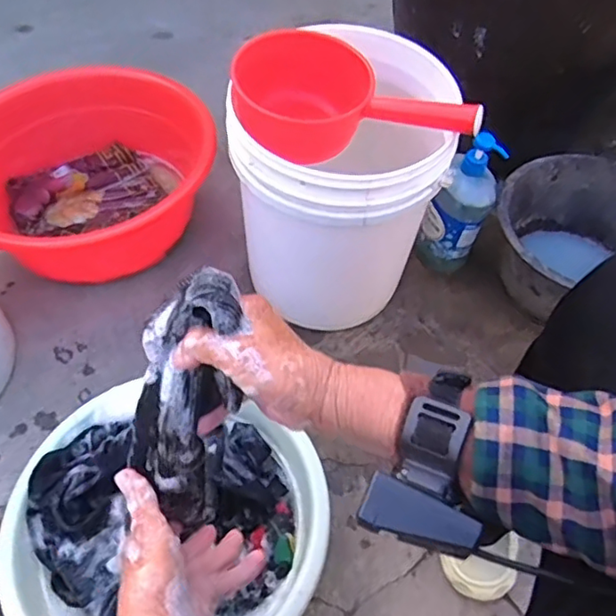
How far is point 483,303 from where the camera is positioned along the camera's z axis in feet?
3.349

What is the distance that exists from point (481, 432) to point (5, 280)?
2.990 feet

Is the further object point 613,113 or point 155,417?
point 613,113

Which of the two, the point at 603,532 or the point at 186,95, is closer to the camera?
the point at 603,532

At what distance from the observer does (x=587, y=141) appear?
4.259ft

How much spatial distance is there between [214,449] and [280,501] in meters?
0.104

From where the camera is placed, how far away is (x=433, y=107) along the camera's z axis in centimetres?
70.8

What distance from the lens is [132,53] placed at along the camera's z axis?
143.2 centimetres

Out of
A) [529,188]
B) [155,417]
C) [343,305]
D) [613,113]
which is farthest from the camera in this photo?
[613,113]

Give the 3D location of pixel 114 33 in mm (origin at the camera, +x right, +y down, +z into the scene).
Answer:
(-489, -693, 1486)

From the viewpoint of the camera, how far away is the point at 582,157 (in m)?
1.004

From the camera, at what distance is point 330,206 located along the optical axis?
2.344ft

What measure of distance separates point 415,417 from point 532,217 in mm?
805

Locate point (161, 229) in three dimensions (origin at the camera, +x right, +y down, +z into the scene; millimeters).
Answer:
(-242, -130, 987)

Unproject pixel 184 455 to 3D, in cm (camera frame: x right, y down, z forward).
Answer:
(-8.7, 10.4, 42.8)

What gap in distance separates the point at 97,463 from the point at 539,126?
0.891m

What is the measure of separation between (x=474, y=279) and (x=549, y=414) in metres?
0.736

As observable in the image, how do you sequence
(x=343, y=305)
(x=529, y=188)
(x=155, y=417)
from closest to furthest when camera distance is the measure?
(x=155, y=417) → (x=343, y=305) → (x=529, y=188)

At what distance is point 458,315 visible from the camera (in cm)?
101.2

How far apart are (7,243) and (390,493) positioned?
739 mm

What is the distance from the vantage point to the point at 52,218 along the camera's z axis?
3.447ft

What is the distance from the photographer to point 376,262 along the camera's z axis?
36.84 inches

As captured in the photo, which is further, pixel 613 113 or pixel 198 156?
pixel 613 113
